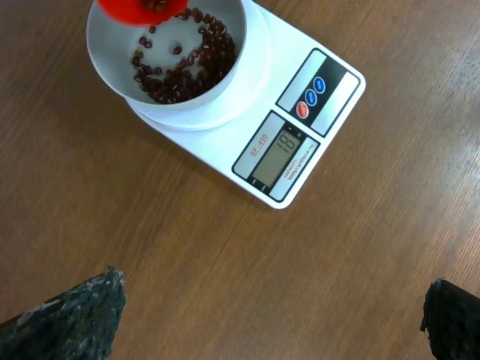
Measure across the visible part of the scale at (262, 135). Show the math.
Actual size ≈ 15.0 cm
Edge pixels: (203, 160), (292, 27)
Size in the image = sqrt((292 - 203)^2 + (160 - 27)^2) = 160 px
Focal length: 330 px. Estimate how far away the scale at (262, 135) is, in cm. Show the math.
Distance = focal length * actual size / size in the image = 330 * 15.0 / 160 = 30.9 cm
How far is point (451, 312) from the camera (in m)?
0.086
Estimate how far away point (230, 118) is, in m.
0.289
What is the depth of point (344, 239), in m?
0.308
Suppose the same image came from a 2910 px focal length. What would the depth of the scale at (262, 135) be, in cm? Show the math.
Distance = focal length * actual size / size in the image = 2910 * 15.0 / 160 = 272.8 cm
